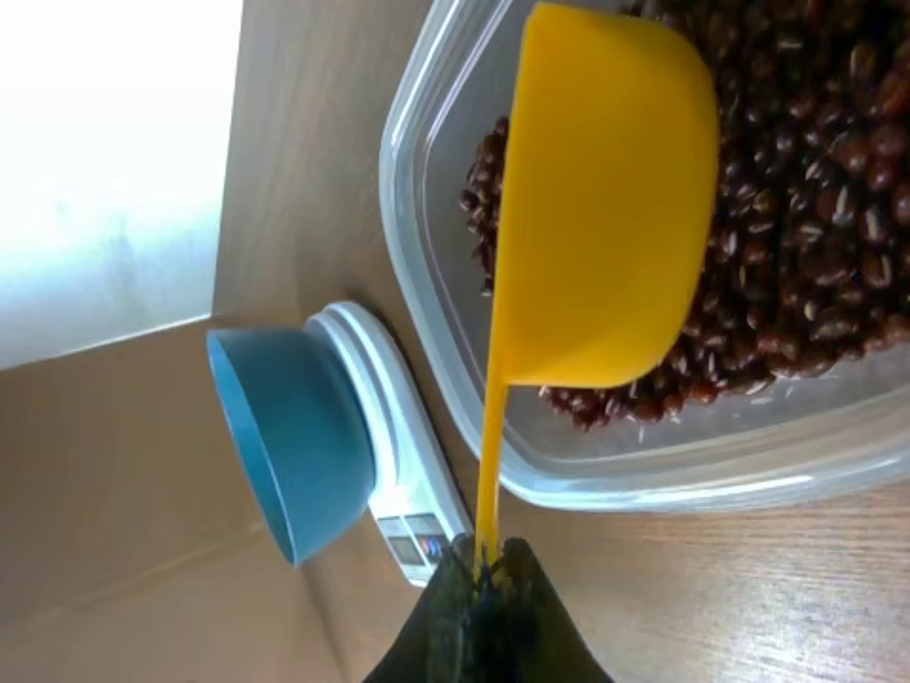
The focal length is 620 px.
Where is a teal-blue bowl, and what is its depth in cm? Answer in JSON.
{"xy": [296, 418], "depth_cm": 36.0}
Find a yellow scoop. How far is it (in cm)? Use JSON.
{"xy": [594, 133], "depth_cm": 8.9}
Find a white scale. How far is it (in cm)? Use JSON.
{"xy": [418, 511], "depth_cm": 41.0}
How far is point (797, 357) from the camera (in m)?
0.13
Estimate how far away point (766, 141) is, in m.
0.12
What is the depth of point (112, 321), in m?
1.05
